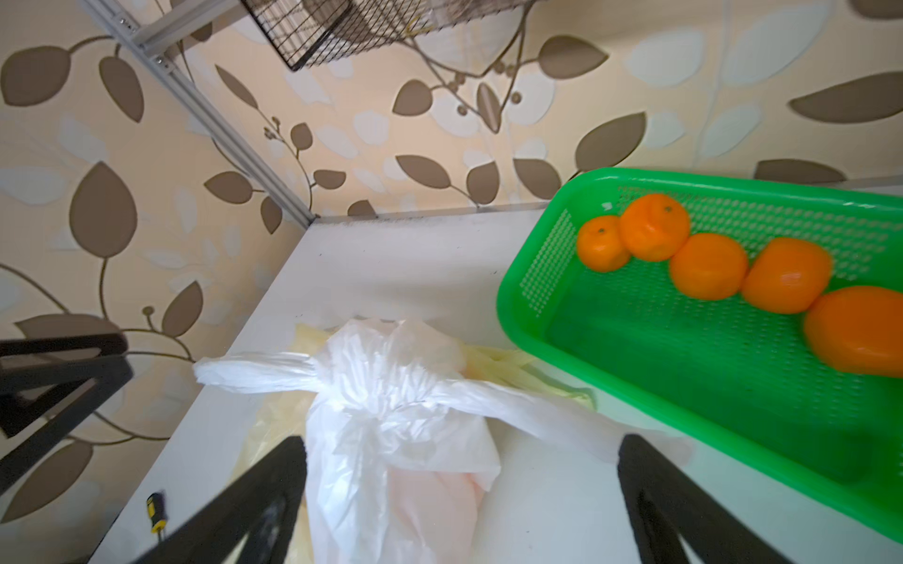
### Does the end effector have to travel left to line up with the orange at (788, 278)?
no

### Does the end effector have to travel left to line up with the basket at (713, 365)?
no

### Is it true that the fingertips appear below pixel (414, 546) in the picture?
no

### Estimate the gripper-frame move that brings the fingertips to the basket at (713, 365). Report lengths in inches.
right: 10.6; down: 5.6; forward: 8.0

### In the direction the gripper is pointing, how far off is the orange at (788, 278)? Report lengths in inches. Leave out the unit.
8.4

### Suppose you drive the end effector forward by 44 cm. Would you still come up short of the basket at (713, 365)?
no

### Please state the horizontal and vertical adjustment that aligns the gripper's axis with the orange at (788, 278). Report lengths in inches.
right: 12.5; down: 2.0

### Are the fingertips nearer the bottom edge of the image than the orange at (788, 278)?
yes

